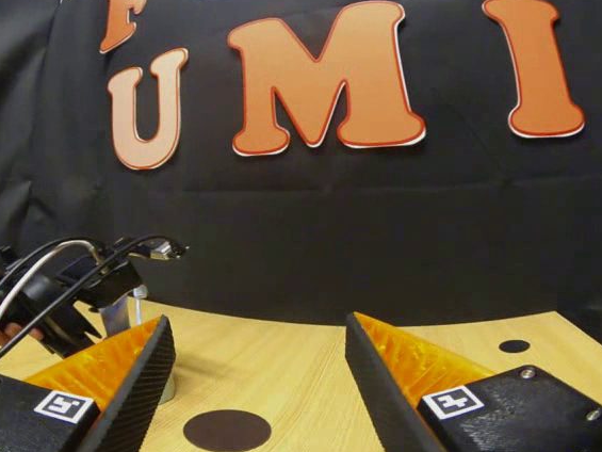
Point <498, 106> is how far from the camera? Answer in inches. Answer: ~18.4 in.
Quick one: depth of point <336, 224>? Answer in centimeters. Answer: ~62.0 cm.
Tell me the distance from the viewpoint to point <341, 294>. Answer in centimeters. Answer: ~65.3 cm.
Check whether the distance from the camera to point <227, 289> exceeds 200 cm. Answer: No.
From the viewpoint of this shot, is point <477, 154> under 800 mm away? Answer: Yes.
